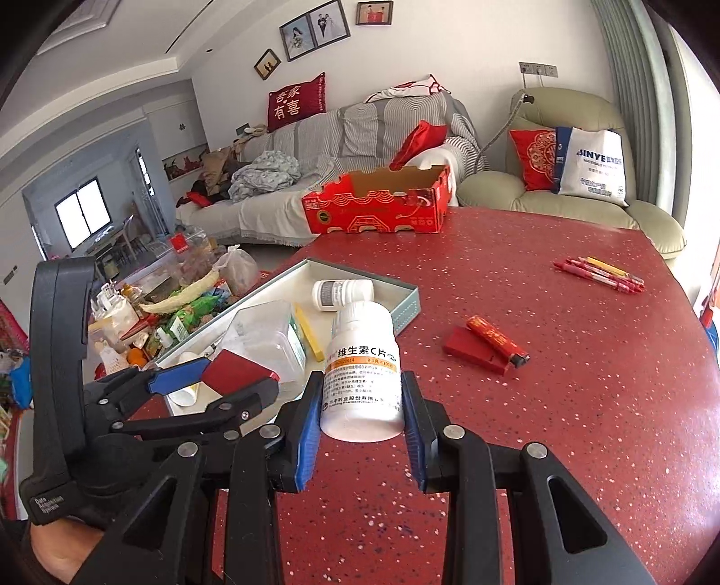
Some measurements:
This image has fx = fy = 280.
Fingers open to 7 centimetres. Is the small white bottle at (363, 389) too wide for them?

No

In the displayed image, does the small white bottle lie down or up relative to the red cardboard carton at (383, 200)?

Down

Could you check if the red lighter is to the left or right of the small white bottle in this image?

Right

The small white bottle is the goal; which way does the red cardboard carton at (383, 200) move relative to the camera: farther or closer?

Closer

What depth direction, closer to the camera or farther from it, takes the red lighter to the small white bottle?

Closer

Down or up in the picture: which way must the red cardboard carton at (383, 200) go to end up at the red lighter?

Down

